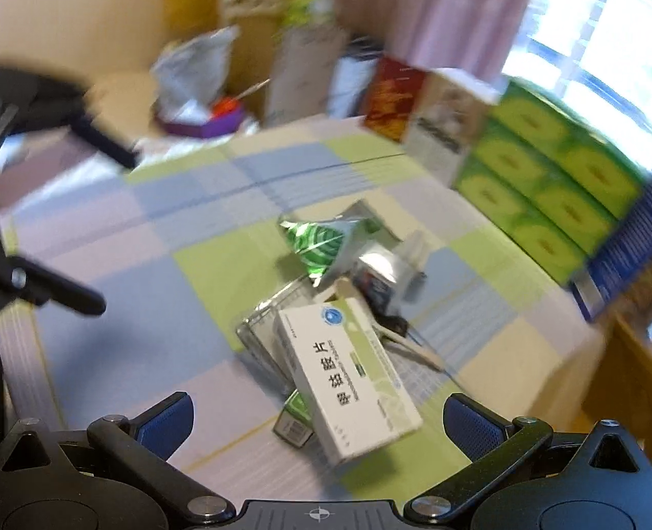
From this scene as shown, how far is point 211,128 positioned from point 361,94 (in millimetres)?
867

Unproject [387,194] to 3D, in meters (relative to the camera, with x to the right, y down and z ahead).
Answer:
(0.095, -0.111, 0.586)

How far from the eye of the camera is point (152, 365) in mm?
298

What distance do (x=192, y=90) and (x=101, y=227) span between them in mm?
915

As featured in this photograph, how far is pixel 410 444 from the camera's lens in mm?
310

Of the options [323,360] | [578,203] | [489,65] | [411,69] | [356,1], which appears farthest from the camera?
[356,1]

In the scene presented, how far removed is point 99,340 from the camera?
0.298m

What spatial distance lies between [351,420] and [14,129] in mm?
261

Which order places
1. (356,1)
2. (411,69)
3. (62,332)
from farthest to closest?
(356,1), (411,69), (62,332)

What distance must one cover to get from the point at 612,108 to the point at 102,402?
1.861 meters

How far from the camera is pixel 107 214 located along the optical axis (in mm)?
409

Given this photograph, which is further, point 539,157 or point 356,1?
point 356,1

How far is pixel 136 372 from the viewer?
0.289m

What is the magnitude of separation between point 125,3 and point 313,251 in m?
1.566

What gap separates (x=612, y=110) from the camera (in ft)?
3.909

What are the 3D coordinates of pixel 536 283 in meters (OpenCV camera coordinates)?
(0.332, 0.021, 0.539)

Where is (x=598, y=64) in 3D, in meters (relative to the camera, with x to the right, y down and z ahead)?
(1.137, -0.880, 1.140)

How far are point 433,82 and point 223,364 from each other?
568 millimetres

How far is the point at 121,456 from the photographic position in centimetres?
6.2

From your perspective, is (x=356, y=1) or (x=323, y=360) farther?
(x=356, y=1)

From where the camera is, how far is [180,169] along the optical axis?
1.661 ft

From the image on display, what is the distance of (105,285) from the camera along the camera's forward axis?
34.0cm

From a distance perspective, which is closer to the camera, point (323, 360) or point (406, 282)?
point (323, 360)
